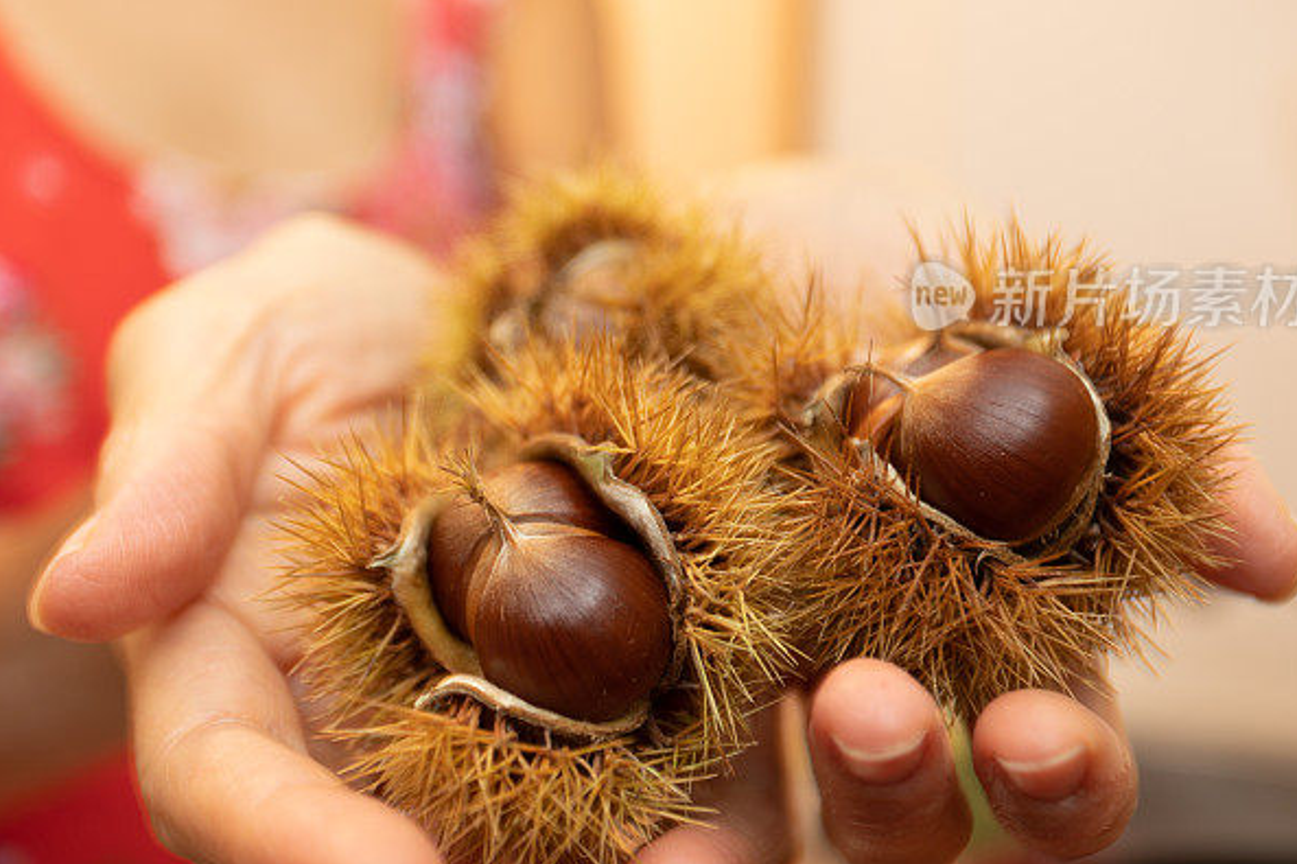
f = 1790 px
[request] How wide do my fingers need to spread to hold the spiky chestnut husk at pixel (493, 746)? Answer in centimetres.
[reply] Side to side, the width of the spiky chestnut husk at pixel (493, 746) is about 7 cm.
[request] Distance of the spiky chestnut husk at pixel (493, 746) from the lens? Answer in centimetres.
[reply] The spiky chestnut husk at pixel (493, 746) lies at roughly 22 cm from the camera.
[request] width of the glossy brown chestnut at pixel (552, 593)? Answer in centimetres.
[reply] The breadth of the glossy brown chestnut at pixel (552, 593) is about 3 cm.
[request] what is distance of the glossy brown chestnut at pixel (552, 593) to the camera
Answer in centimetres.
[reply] The image puts the glossy brown chestnut at pixel (552, 593) at a depth of 22 cm.
